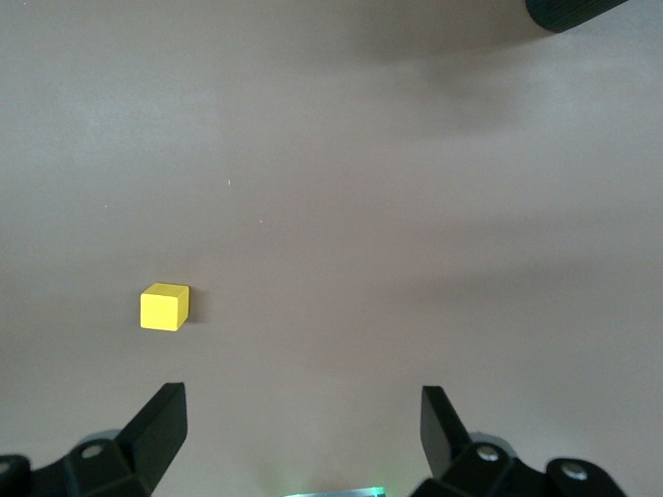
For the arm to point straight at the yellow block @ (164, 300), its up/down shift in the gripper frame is 2 in down.
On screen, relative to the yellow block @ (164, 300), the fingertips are lower.
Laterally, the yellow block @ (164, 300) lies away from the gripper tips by 8 in left.
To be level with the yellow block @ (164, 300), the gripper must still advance 14 in.
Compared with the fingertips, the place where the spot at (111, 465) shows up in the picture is lower.
